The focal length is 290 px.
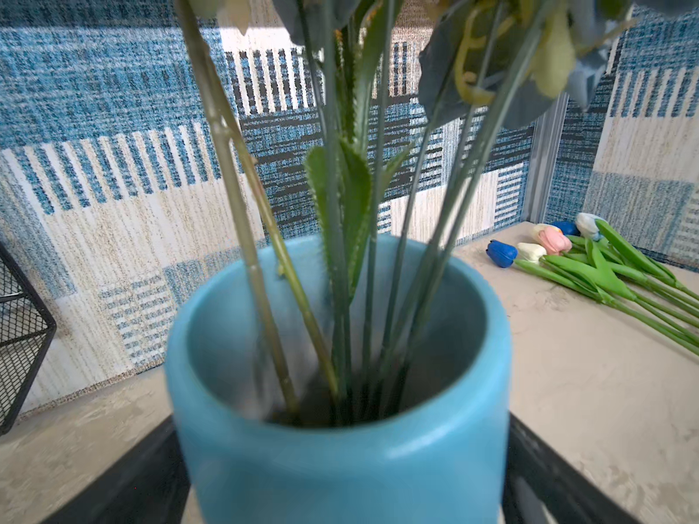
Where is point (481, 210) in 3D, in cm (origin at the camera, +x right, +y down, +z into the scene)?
(26.2, -9.8, 59.5)

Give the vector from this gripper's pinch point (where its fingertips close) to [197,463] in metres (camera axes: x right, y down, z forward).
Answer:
(-0.027, -0.010, -0.036)

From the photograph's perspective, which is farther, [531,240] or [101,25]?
[531,240]

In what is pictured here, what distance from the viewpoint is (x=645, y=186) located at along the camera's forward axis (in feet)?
1.613

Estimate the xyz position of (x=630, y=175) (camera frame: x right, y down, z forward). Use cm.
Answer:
(47.0, -13.7, 50.4)

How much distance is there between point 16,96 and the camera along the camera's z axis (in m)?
0.246

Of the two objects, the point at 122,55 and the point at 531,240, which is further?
the point at 531,240

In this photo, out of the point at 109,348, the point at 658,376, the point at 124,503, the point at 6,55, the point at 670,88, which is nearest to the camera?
the point at 124,503

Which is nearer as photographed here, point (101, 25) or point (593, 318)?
point (101, 25)

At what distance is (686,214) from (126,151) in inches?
30.13

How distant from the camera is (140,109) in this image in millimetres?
292

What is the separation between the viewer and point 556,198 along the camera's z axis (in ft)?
2.027

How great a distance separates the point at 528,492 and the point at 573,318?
363mm

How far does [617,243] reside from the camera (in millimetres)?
422

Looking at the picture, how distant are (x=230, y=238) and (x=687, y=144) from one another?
66.3 centimetres

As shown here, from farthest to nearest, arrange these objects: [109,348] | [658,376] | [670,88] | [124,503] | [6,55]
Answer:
[670,88], [109,348], [658,376], [6,55], [124,503]

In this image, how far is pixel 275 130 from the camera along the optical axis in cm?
36.2

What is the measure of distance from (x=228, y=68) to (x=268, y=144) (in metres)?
0.085

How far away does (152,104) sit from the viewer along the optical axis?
0.967 ft

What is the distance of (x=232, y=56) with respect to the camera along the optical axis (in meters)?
0.313

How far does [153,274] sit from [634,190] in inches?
29.35

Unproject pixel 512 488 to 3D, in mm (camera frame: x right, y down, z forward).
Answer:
(46, 60, 87)

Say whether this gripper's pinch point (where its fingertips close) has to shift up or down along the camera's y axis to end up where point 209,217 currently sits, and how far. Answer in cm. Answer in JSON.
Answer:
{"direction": "up", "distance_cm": 10.0}

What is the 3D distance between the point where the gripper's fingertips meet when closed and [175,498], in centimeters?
4.7

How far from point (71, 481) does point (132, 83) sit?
34.8cm

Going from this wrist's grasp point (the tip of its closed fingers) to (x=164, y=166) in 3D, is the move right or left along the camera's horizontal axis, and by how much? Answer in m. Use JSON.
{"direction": "left", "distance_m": 0.204}

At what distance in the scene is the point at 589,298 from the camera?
0.396 meters
